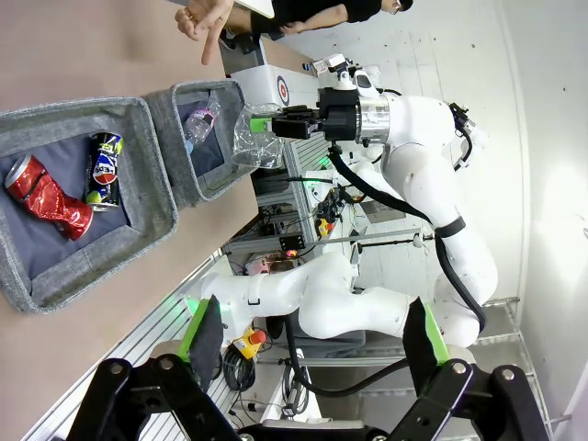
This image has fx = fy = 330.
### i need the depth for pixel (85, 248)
16.1 in.

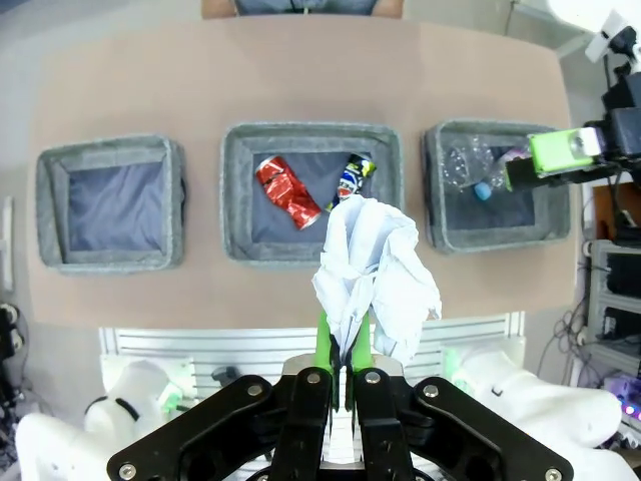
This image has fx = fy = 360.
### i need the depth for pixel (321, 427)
3.6 in.

